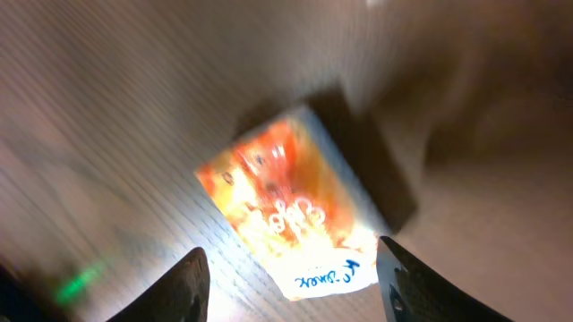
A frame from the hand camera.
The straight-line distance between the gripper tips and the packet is 1.0 inches.
